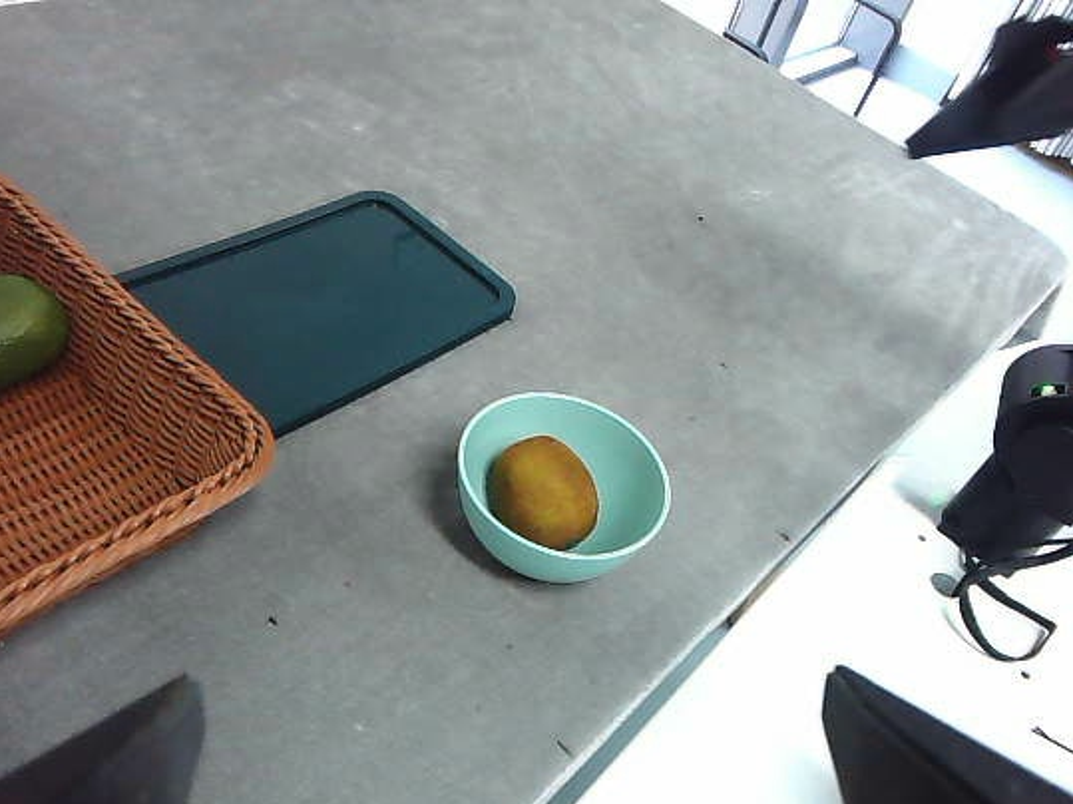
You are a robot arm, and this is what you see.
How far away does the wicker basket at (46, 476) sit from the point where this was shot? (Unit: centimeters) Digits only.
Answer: 46.8
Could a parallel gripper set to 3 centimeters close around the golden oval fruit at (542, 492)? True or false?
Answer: false
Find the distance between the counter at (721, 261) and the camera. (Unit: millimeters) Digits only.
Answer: 777
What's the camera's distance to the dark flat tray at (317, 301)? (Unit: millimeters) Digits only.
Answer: 617
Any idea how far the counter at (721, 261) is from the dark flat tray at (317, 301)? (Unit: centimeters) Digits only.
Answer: 35.6
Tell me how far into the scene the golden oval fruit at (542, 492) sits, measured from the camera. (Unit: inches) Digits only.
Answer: 19.5
